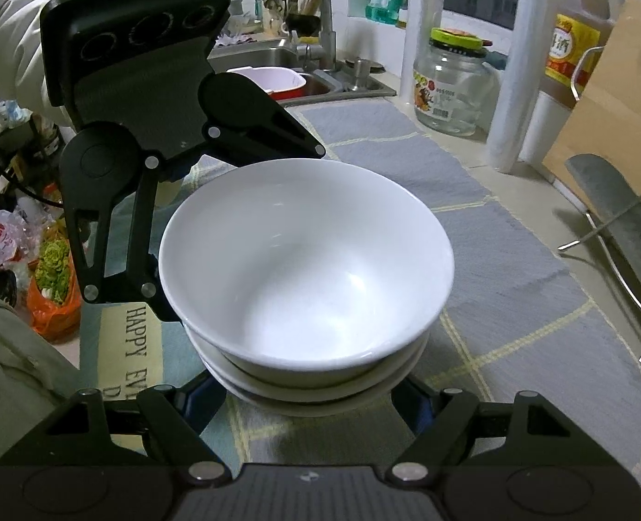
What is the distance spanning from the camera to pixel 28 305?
3.308ft

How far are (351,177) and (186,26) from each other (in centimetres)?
11.1

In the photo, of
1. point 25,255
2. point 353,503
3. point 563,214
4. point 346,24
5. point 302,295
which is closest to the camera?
point 353,503

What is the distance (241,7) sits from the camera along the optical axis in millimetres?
1176

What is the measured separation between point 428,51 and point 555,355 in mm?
404

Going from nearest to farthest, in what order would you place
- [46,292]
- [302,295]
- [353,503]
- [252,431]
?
[353,503], [302,295], [252,431], [46,292]

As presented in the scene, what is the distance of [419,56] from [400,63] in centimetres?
24.2

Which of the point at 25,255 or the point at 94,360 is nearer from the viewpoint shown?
the point at 94,360

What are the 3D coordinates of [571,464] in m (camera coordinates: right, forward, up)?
(0.051, 0.045, -0.039)

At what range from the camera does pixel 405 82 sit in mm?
506

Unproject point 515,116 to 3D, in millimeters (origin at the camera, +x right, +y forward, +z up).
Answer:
(229, 333, 173)

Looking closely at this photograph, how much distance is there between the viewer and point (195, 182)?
34.4cm

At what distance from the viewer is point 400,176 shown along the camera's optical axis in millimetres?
353

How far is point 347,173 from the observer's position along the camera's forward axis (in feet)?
0.49

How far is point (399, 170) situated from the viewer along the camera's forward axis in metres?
0.36

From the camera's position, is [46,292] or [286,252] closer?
[286,252]

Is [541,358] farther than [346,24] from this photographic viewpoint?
No

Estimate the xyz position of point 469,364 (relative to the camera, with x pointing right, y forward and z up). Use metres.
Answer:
(0.101, 0.209, -0.068)

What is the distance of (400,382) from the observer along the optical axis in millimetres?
115

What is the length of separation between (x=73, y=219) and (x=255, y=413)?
0.481 ft

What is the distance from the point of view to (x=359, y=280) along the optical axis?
0.15m

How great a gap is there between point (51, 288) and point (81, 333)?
126.2cm

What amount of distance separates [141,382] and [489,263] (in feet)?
0.94
